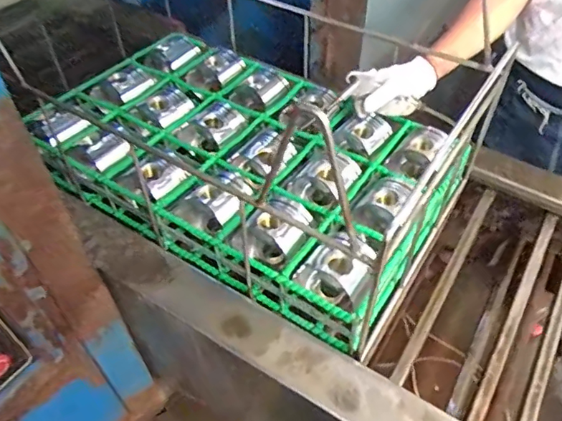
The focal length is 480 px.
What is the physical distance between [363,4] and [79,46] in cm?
75.0

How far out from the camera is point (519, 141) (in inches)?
40.42

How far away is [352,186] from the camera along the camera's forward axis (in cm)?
88.0

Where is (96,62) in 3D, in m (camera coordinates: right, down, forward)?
(-0.520, -0.419, 1.411)

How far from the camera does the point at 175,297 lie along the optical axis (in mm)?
822

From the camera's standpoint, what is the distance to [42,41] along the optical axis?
124.9cm

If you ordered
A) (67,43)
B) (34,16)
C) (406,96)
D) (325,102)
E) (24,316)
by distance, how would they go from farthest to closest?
1. (67,43)
2. (34,16)
3. (325,102)
4. (406,96)
5. (24,316)

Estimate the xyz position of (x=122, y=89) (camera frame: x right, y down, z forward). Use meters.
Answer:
(-0.351, -0.270, 1.103)

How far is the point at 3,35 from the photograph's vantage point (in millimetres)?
1176

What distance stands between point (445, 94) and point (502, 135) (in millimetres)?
160

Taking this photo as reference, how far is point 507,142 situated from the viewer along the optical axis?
1.036 meters

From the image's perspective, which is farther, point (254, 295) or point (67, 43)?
point (67, 43)

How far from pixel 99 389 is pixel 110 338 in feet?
0.323

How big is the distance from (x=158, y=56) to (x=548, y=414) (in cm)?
110.3

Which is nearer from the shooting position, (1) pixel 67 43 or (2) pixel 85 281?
(2) pixel 85 281

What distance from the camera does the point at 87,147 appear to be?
0.953 m

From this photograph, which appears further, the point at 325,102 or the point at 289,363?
the point at 325,102

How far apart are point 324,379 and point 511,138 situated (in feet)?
2.230

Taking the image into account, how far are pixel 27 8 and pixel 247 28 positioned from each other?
0.479 m

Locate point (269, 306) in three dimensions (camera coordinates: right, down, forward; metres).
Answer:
(-0.019, 0.162, 0.816)

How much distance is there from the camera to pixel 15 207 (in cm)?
64.3

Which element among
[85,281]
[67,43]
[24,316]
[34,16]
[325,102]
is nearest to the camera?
[24,316]

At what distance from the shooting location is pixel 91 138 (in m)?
0.971
